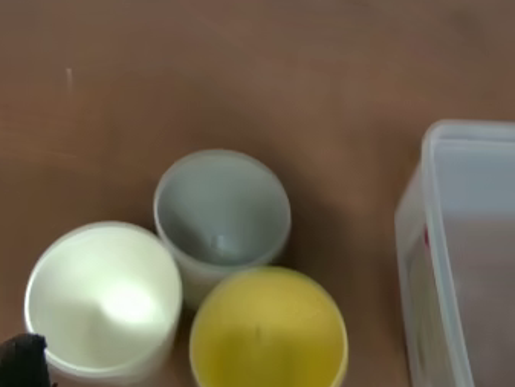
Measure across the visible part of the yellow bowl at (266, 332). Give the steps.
Actual size ≈ 7.9 cm
Edge pixels: (190, 349), (347, 349)
Apparent size = 347 − 190 = 157 px
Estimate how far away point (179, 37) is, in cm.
45.7
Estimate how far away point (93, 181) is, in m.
0.371
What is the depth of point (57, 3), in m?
0.462
